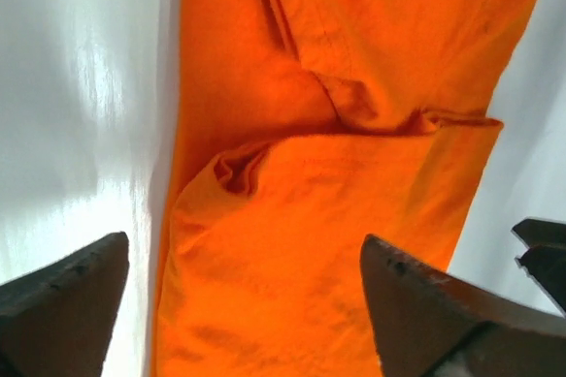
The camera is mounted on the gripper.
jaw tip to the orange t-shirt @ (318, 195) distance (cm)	6.7
